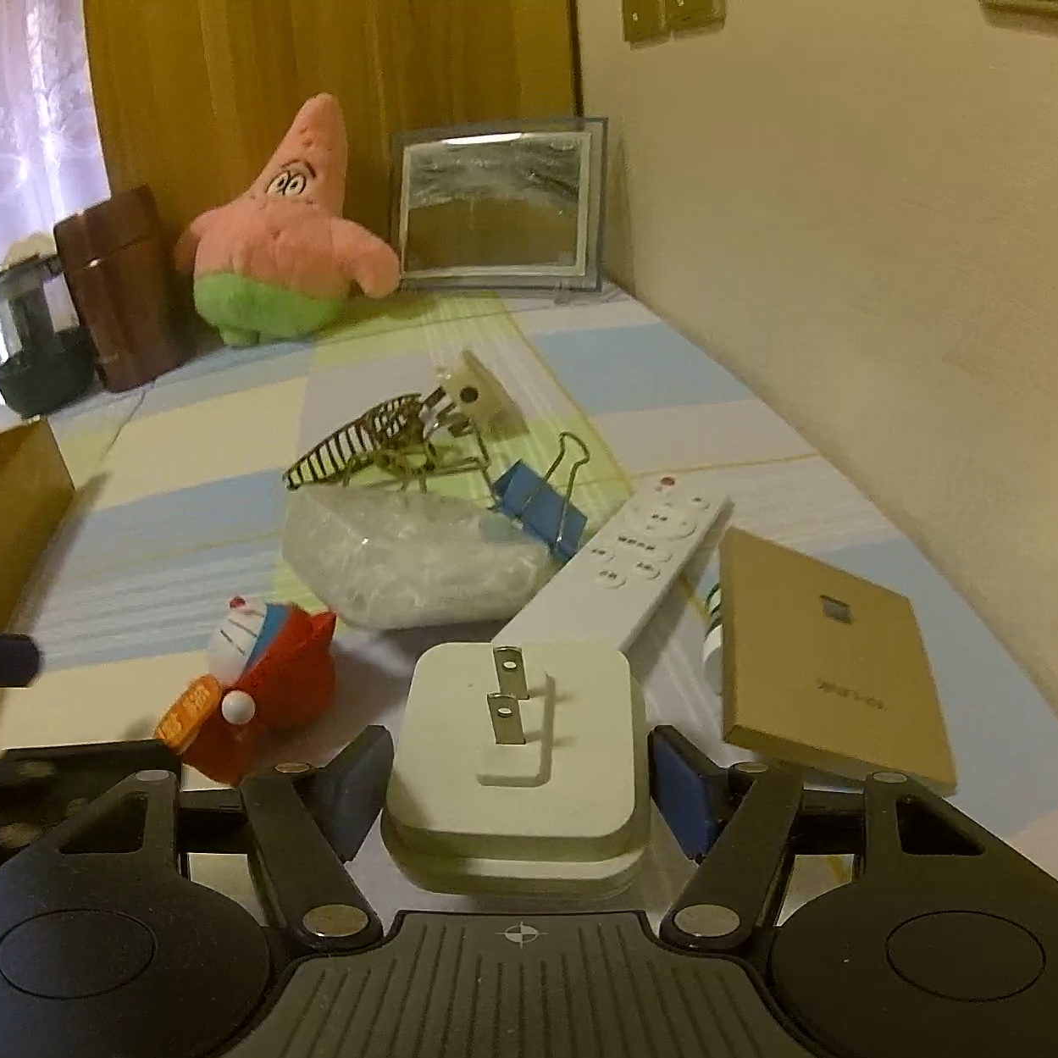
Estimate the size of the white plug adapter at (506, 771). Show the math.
True span ~ 5.0 cm
Endpoints: (392, 771), (646, 771)
Span in pixels = 646 - 392 = 254 px
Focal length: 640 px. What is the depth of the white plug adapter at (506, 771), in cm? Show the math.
Distance from the camera = focal length * true span / span in pixels = 640 * 5.0 / 254 = 12.6 cm
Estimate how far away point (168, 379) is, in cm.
50.9
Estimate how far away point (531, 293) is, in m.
0.54
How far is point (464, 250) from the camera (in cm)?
54.3
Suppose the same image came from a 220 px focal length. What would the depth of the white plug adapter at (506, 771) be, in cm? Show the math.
Distance from the camera = focal length * true span / span in pixels = 220 * 5.0 / 254 = 4.3 cm
